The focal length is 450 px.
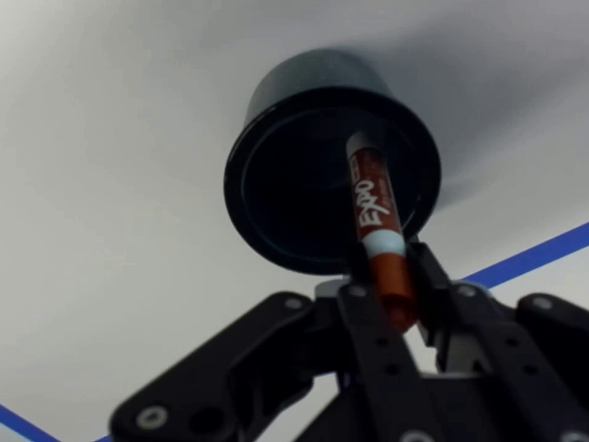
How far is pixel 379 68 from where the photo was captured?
0.897 ft

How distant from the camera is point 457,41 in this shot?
0.265 meters

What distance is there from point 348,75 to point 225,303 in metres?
0.232

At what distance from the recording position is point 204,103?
284 mm

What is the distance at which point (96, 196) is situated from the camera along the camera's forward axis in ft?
1.049

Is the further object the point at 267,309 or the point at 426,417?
the point at 267,309

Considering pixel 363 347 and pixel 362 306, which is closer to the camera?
pixel 363 347

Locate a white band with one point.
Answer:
[385,243]

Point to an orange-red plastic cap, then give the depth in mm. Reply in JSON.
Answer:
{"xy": [391, 274], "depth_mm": 153}

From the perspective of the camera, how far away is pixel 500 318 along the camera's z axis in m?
0.112

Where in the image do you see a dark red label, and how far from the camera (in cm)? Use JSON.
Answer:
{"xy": [375, 191], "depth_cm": 19.4}

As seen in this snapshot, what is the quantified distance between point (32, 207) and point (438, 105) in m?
0.288

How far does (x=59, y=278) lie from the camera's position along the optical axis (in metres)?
0.360

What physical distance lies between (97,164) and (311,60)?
0.161 metres

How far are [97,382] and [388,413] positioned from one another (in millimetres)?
426

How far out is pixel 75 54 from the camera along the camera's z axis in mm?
266

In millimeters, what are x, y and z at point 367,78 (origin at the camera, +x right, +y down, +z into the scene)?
(36, -71, 222)

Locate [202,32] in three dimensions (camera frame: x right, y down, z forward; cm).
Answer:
(-5.3, -10.8, 26.0)

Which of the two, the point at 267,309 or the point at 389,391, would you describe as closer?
the point at 389,391

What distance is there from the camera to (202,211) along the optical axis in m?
0.327
